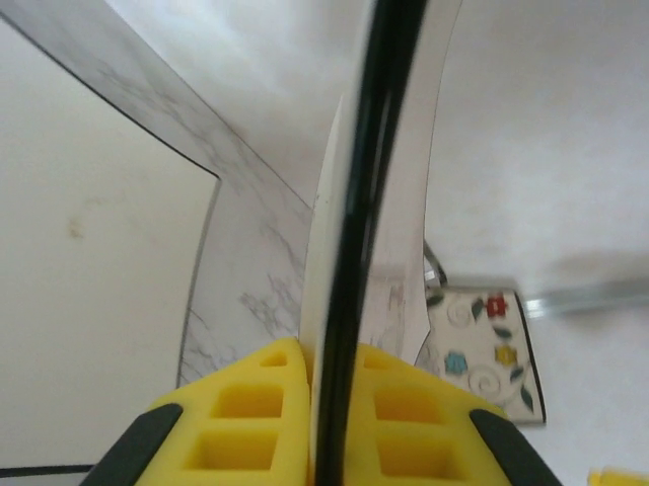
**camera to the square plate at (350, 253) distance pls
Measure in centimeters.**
5.5 cm

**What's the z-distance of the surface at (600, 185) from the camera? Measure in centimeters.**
46.2 cm

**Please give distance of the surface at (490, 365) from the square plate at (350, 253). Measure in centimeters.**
63.7 cm

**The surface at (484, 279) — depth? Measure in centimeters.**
70.8 cm

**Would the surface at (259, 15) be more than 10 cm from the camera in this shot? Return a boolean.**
true

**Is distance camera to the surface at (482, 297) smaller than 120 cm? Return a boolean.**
true

